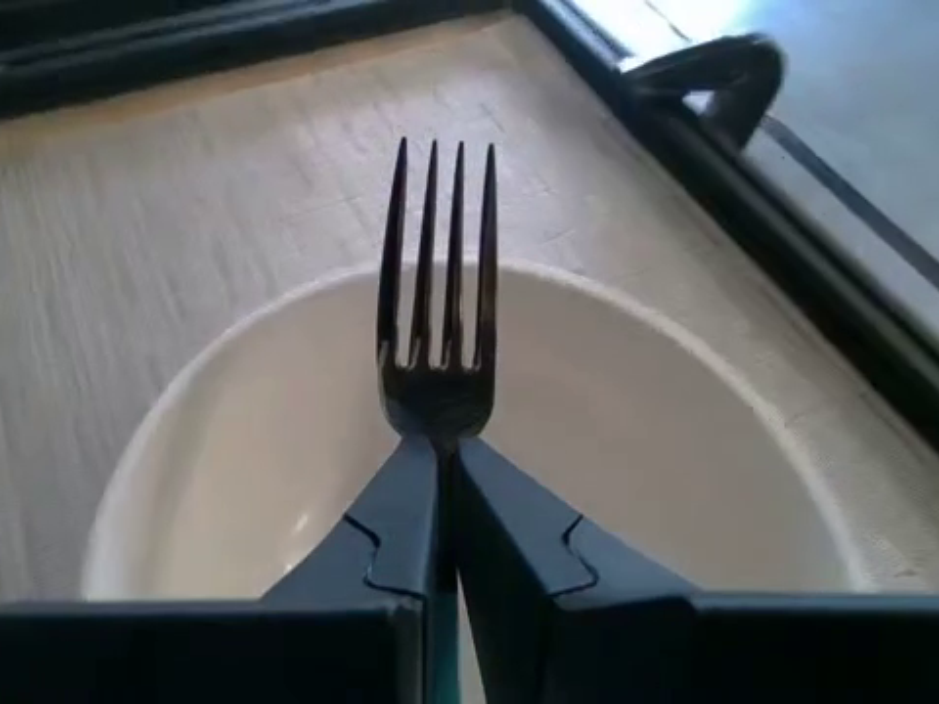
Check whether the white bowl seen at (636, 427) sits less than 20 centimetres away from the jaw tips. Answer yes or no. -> Yes.
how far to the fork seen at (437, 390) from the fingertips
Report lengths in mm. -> 13 millimetres.
